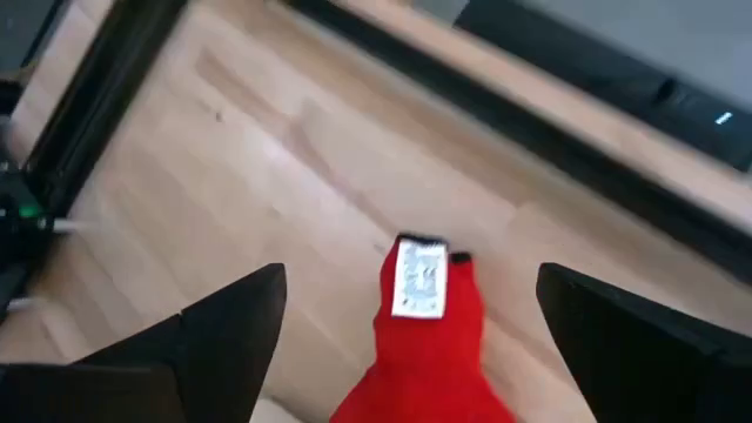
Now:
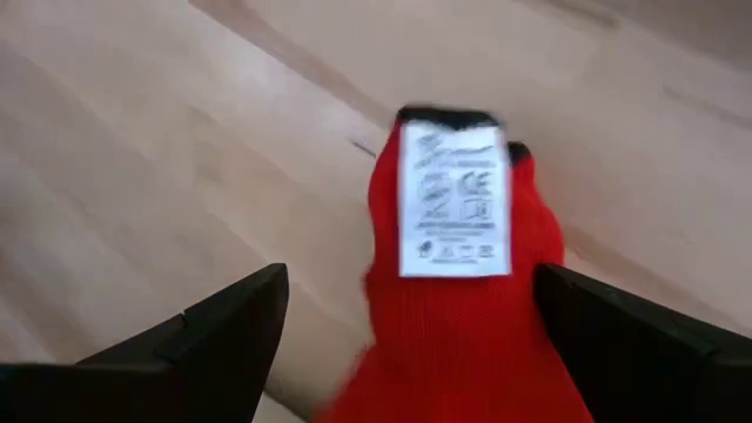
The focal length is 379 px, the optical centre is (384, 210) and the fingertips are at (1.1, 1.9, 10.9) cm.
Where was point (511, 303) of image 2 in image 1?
[446, 334]
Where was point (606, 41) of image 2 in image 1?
[516, 213]
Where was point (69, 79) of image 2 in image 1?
[183, 175]
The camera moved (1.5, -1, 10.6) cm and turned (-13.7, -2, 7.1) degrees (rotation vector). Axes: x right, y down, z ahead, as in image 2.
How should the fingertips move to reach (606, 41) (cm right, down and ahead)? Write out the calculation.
In image 1: (516, 213)
Lens distortion: small
With the camera's turn undone = (516, 213) rotated by (13.7, 2, -7.1) degrees = (529, 102)
Disparity in x = 529 - 606 = -77 px
Pixels from centre = 529 - 384 = 145 px
Depth = (focal length * move right - pixels from centre * move ahead) / disparity = (379 * 1.5 - 145 * 10.6) / (-77) = (568.5 - 1537) / (-77) = -968.5 / (-77) = 12.6 cm
Right of the camera = (x - centre x) * depth / focal length = (606 - 384) * 12.6 / 379 = 7.4 cm
Down from the camera = (y - centre y) * depth / focal length = (41 - 210) * 12.6 / 379 = -5.6 cm
Offset = (right, down, depth) - fingertips = (7.4, -5.6, 12.6) - (1.1, 1.9, 10.9) = (6.3, -7.5, 1.7) cm
Is that point where the fingertips would close? no
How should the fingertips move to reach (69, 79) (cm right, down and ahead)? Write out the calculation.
In image 1: (183, 175)
Lens distortion: small
With the camera's turn undone = (183, 175) rotated by (13.7, 2, -7.1) degrees = (183, 107)
Disparity in x = 183 - 69 = 114 px
Pixels from centre = 183 - 384 = -201 px
Depth = (focal length * move right - pixels from centre * move ahead) / disparity = (379 * 1.5 - (-201) * 10.6) / 114 = (568.5 - (-2130.6)) / 114 = 2699.1 / 114 = 23.7 cm
Right of the camera ~ -20.0 cm
Down from the camera ~ -8.3 cm
Offset = (right, down, depth) - fingertips = (-20.0, -8.3, 23.7) - (1.1, 1.9, 10.9) = (-21.1, -10.2, 12.8) cm
Is that point where the fingertips would close? no
